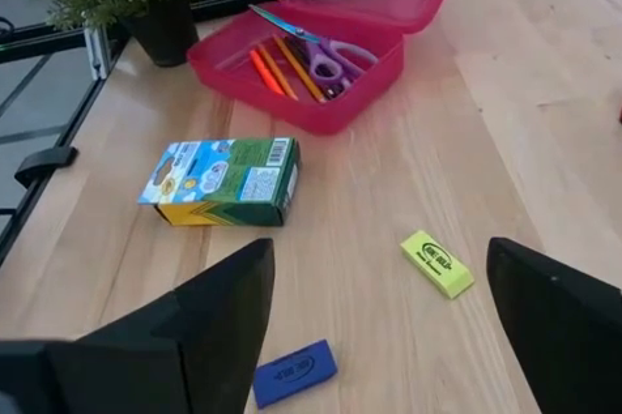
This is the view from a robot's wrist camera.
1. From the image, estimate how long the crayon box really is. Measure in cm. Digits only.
12.2
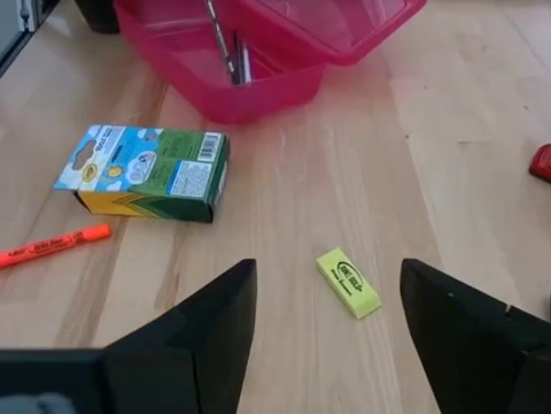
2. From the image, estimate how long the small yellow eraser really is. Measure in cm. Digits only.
4.9
